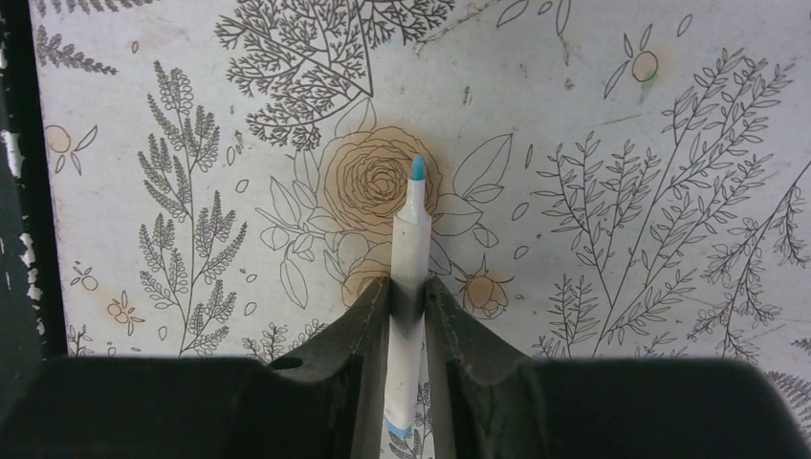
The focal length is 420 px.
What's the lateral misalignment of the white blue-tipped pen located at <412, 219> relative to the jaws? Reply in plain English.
2 millimeters to the right to line up with the white blue-tipped pen located at <412, 219>.
